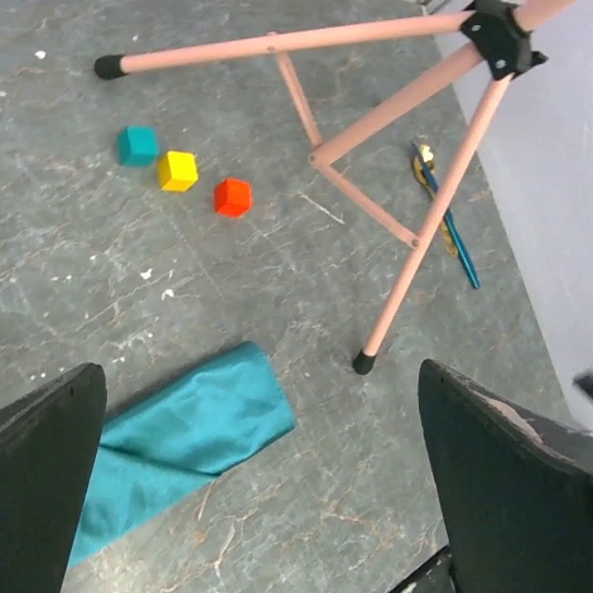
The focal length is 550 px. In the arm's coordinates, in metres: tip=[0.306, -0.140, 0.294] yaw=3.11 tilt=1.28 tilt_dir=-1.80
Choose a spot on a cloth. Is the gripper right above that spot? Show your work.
Cloth: pixel (218, 415)
Spot straight below the gripper: (33, 448)
Error right in the image ≈ 0.136 m
Error up in the image ≈ 0.031 m
Image right, in the arm's axes = (cos(yaw), sin(yaw)) = (cos(3.11), sin(3.11)) = (-1.000, 0.032)
Image up, in the arm's axes = (-sin(yaw), cos(yaw)) = (-0.032, -1.000)
Move = error right × image right + error up × image up = 0.136 × (-1.000, 0.032) + 0.031 × (-0.032, -1.000) = (-0.137, -0.027) m
Target = tip + move = (0.306, -0.140) + (-0.137, -0.027) = (0.169, -0.167) m
Distance to move = √((-0.137)² + (-0.027)²) = 0.140 m
Lined up (within 0.02 m)? 0.140 ≥ 0.02, so no
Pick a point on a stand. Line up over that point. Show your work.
Stand: pixel (496, 24)
Spot straight below the gripper: (33, 448)
Error right in the image ≈ 0.217 m
Error up in the image ≈ 0.279 m
Image right, in the arm's axes = (cos(yaw), sin(yaw)) = (cos(3.11), sin(3.11)) = (-1.000, 0.032)
Image up, in the arm's axes = (-sin(yaw), cos(yaw)) = (-0.032, -1.000)
Move = error right × image right + error up × image up = 0.217 × (-1.000, 0.032) + 0.279 × (-0.032, -1.000) = (-0.226, -0.272) m
Target = tip + move = (0.306, -0.140) + (-0.226, -0.272) = (0.080, -0.412) m
Distance to move = √((-0.226)² + (-0.272)²) = 0.354 m
Lined up already (within 0.02 m)? 0.354 ≥ 0.02, so no
